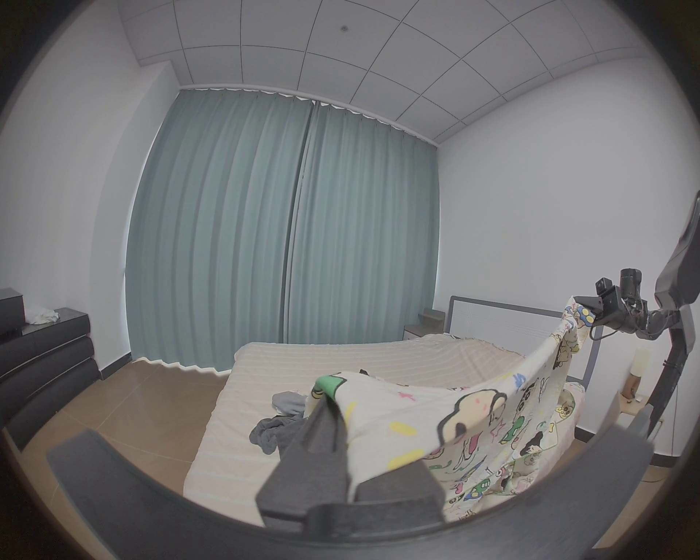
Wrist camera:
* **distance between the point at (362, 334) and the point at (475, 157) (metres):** 2.32
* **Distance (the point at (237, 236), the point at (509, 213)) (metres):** 2.44
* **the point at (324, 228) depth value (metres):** 1.71
